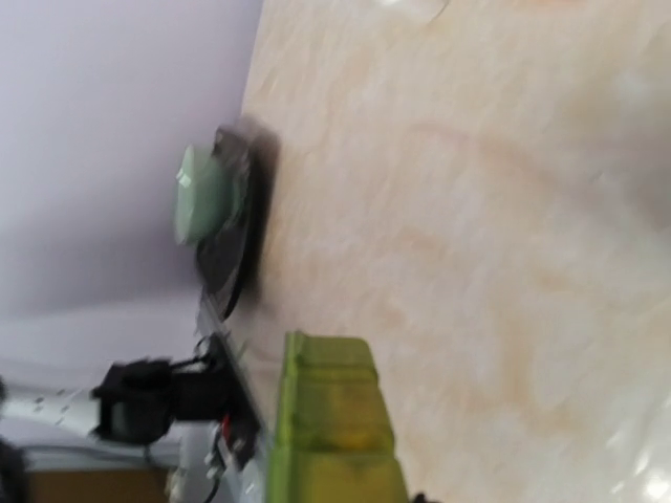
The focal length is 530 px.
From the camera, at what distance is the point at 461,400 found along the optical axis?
263 millimetres

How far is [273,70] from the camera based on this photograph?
582 mm

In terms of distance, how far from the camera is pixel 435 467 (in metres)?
0.275

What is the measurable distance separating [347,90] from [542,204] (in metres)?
0.227

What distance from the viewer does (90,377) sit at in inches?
30.54

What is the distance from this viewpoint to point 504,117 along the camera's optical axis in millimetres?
252

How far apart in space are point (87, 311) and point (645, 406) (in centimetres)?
73.4

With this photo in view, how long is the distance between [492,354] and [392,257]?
4.12 inches

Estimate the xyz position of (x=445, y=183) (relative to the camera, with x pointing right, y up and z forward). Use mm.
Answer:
(63, 38, 292)

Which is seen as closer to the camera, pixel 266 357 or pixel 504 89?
pixel 504 89

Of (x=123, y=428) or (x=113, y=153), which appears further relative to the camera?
(x=113, y=153)

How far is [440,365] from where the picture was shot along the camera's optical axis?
0.281 metres

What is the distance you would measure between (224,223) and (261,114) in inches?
5.28

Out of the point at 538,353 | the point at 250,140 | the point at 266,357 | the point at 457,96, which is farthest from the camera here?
the point at 250,140

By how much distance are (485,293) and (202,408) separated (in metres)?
0.418

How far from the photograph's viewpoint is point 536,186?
0.231 m

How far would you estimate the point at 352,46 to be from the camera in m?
0.407

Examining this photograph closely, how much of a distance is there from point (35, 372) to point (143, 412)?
13.11 inches

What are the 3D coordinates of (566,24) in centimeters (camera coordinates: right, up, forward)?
(10.6, 10.2, 21.8)

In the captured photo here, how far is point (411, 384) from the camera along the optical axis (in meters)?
0.303

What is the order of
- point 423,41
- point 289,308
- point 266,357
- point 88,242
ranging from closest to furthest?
point 423,41
point 289,308
point 266,357
point 88,242

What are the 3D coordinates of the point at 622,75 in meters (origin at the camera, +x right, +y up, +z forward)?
(0.116, 0.070, 0.191)

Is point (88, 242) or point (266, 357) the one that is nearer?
point (266, 357)
